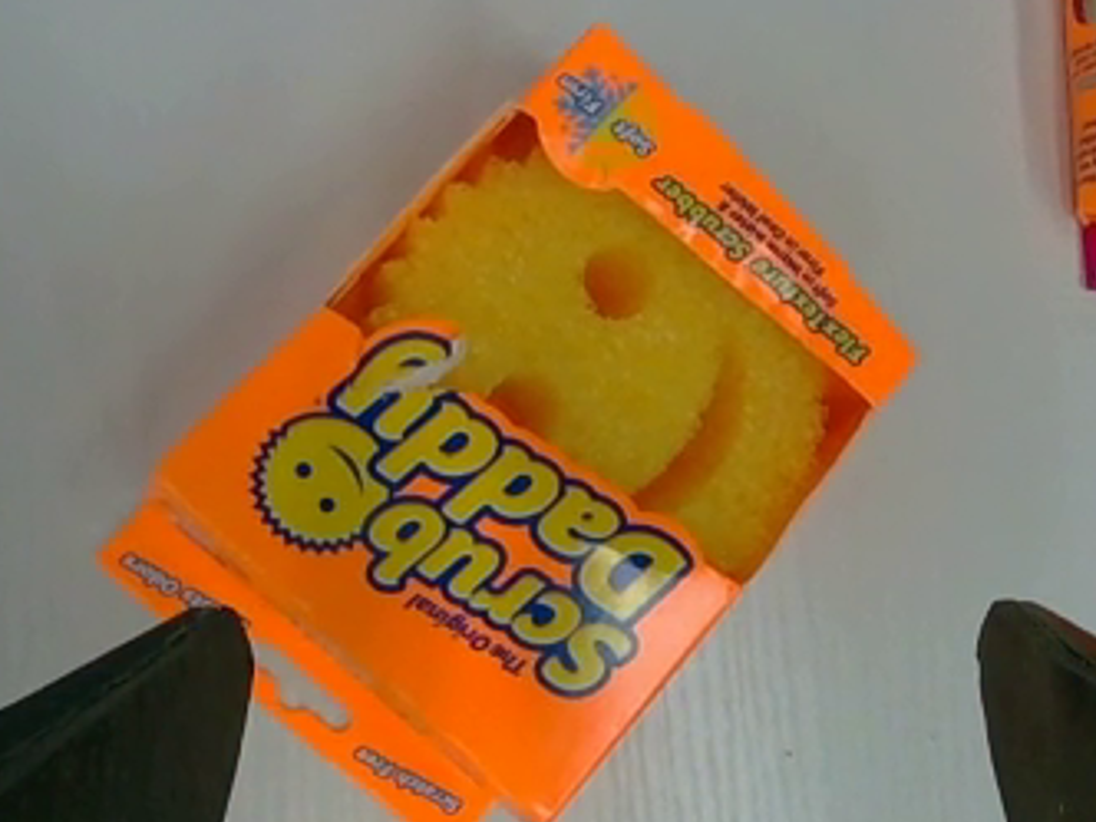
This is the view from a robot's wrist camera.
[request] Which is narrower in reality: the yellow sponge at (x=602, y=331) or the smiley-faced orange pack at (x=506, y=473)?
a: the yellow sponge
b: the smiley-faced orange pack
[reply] a
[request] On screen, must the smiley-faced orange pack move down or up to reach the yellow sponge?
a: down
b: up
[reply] b
